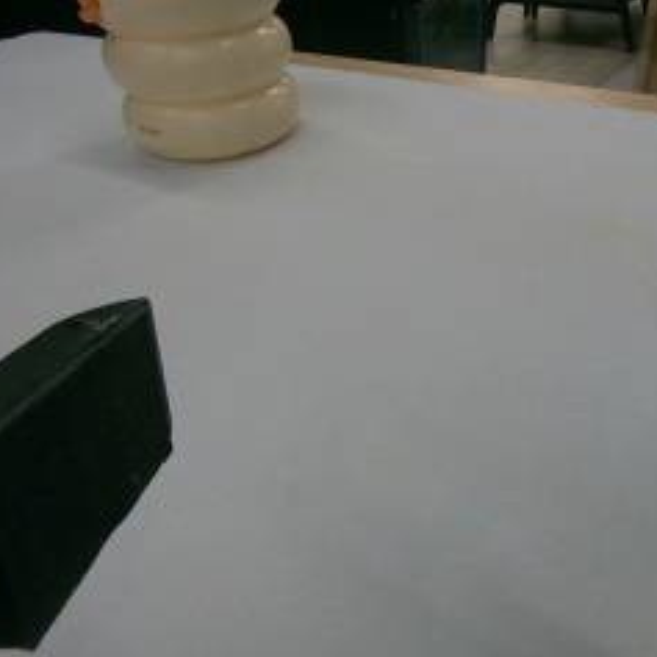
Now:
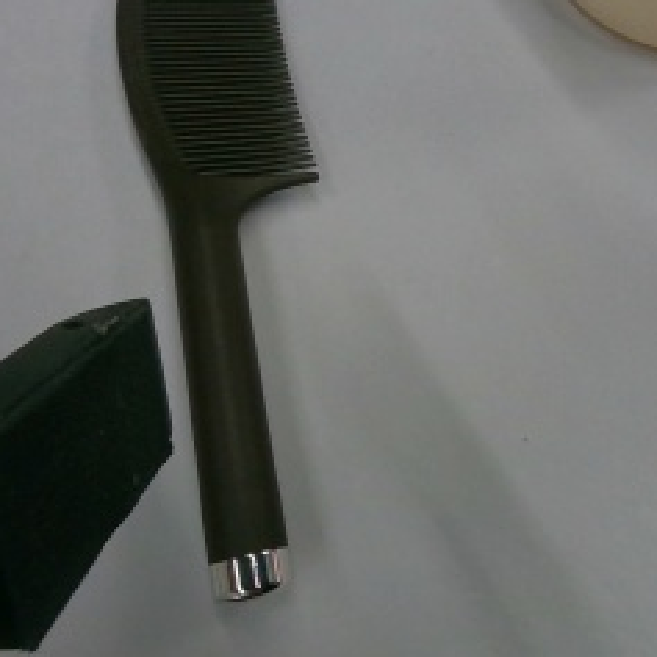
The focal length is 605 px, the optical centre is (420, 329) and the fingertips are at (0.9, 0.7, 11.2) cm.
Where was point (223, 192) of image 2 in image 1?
out of view
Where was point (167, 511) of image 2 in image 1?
out of view
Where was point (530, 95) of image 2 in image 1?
[137, 198]
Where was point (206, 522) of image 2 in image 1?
out of view
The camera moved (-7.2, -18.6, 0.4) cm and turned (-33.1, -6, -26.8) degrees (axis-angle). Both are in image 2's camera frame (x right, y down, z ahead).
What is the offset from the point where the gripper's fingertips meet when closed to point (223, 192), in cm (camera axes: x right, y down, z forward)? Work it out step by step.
In image 1: out of view, so can't triangulate
Depth: about 17.2 cm
Right of the camera = (x - centre x) * depth / focal length = (223 - 420) * 17.2 / 605 = -5.6 cm
Down from the camera = (y - centre y) * depth / focal length = (192 - 329) * 17.2 / 605 = -3.9 cm
From the fingertips = (right, down, depth) - fingertips = (-5.6, -3.9, 17.2) - (0.9, 0.7, 11.2) = (-6.5, -4.6, 6.0) cm
Between the fingers? no
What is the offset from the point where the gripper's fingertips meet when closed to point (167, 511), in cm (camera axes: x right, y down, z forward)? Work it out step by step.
In image 1: out of view, so can't triangulate
Depth: about 15.5 cm
Right of the camera = (x - centre x) * depth / focal length = (167 - 420) * 15.5 / 605 = -6.5 cm
Down from the camera = (y - centre y) * depth / focal length = (511 - 329) * 15.5 / 605 = 4.7 cm
From the fingertips = (right, down, depth) - fingertips = (-6.5, 4.7, 15.5) - (0.9, 0.7, 11.2) = (-7.4, 4.0, 4.3) cm
Between the fingers? no
